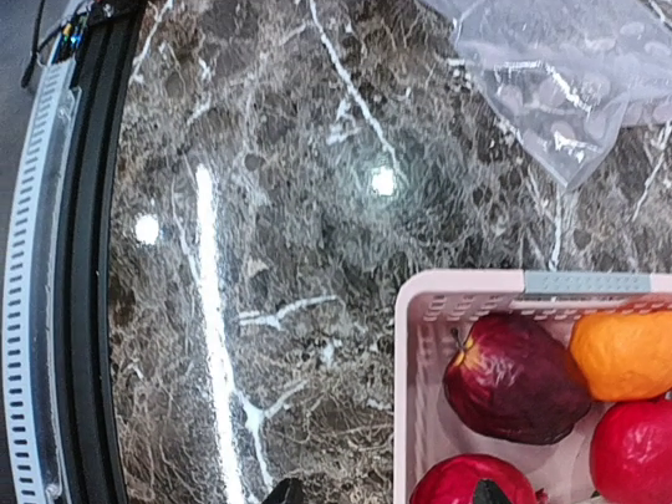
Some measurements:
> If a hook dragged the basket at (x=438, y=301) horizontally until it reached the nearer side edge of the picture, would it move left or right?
right
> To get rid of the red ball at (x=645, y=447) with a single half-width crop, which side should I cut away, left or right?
right
